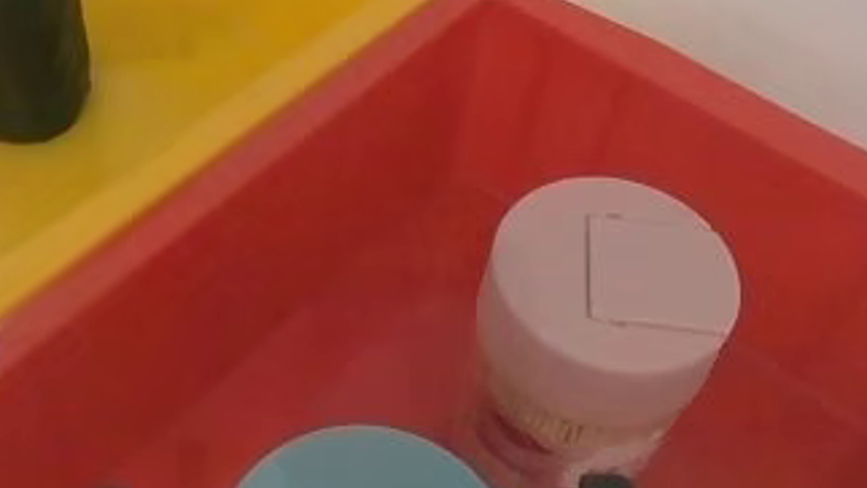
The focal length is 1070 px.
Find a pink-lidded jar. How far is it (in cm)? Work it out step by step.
Position in the image: (612, 287)
Edge pixels: (478, 305), (686, 408)
Size in pixels = √((686 − 478)² + (408 − 305)²) = 232 px
Actual size ≈ 4.6 cm
Depth = focal length × actual size / size in pixels = 1070 × 4.6 / 232 = 21.2 cm
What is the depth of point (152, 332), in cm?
24.4
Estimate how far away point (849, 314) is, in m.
0.267
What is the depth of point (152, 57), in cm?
36.3
